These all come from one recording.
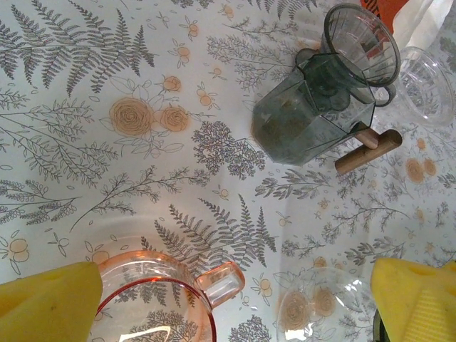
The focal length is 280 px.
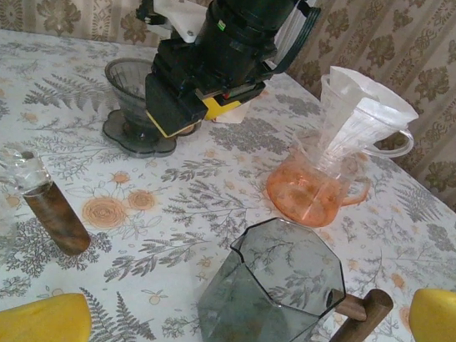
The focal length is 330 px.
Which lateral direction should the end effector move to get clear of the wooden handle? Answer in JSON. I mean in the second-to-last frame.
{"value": "left"}
